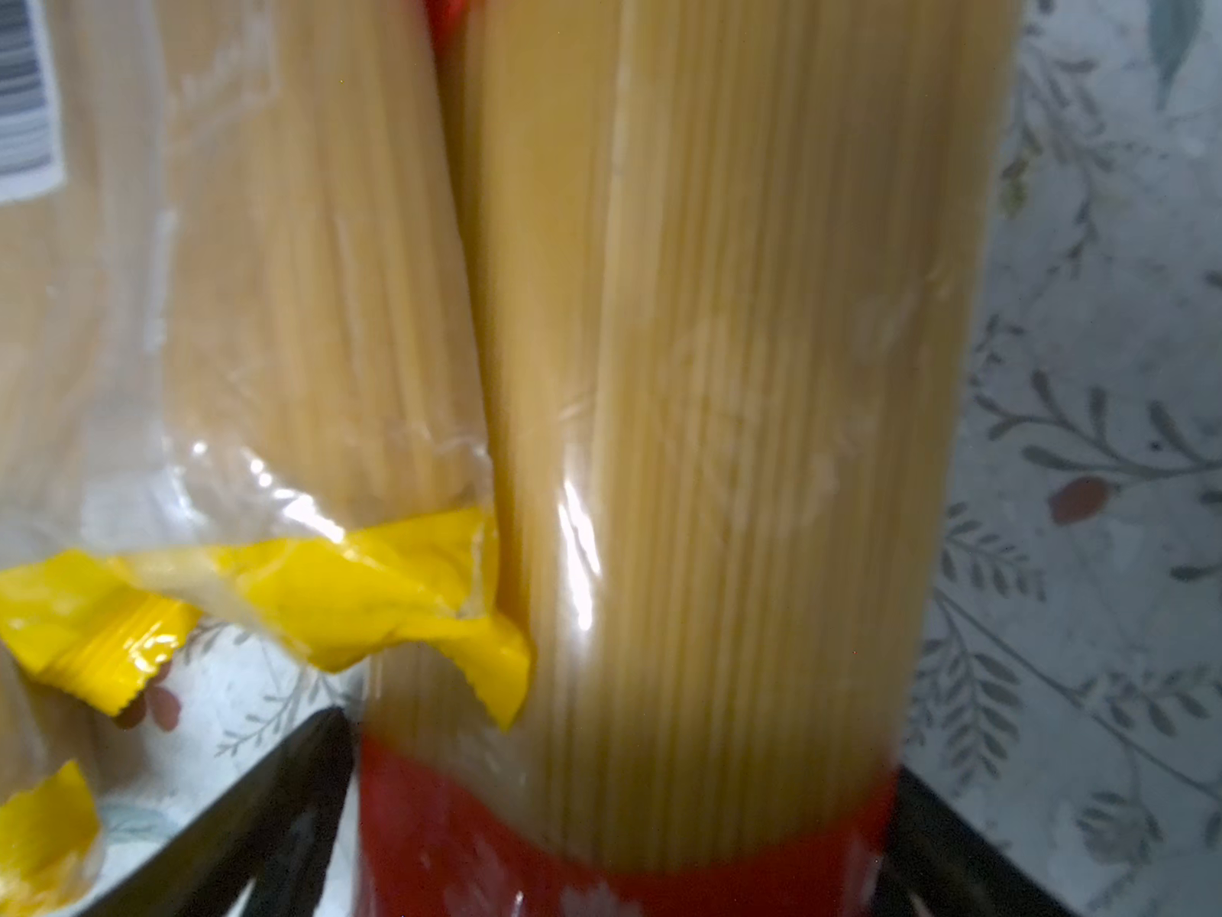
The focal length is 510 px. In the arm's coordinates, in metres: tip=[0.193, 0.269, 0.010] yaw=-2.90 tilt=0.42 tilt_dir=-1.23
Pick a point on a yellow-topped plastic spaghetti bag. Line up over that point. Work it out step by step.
Yellow-topped plastic spaghetti bag: at (176, 259)
Where the gripper would land: (575, 740)
Offset right in the picture ≈ -0.044 m
Offset up in the picture ≈ 0.072 m
Picture right, in the arm's axes = (cos(yaw), sin(yaw)) = (cos(-2.90), sin(-2.90)) = (-0.971, -0.239)
Picture up, in the arm's axes = (-sin(yaw), cos(yaw)) = (0.239, -0.971)
Move = offset right * picture right + offset up * picture up = -0.044 * (-0.971, -0.239) + 0.072 * (0.239, -0.971) = (0.060, -0.059) m
Target = tip + move = (0.193, 0.269) + (0.060, -0.059) = (0.253, 0.210) m
Distance to move = sqrt(0.060^2 + (-0.059)^2) = 0.084 m
Lined up already (within 0.02 m)? 0.084 >= 0.02, so no
